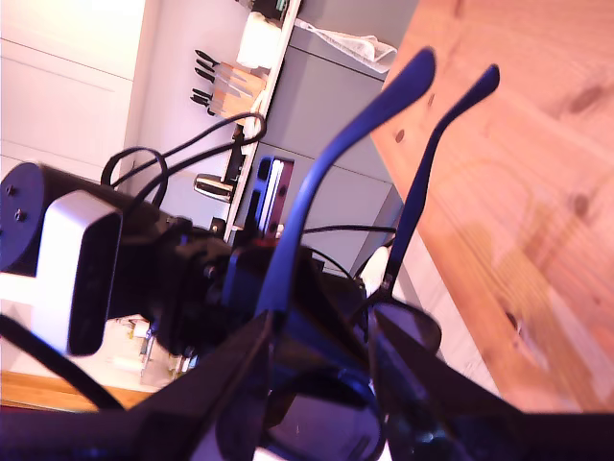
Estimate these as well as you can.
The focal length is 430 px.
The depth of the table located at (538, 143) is 36.1 centimetres.
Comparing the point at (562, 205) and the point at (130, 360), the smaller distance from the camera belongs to the point at (562, 205).
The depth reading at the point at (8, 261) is 21.7 centimetres.
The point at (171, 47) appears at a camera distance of 219.4 centimetres.
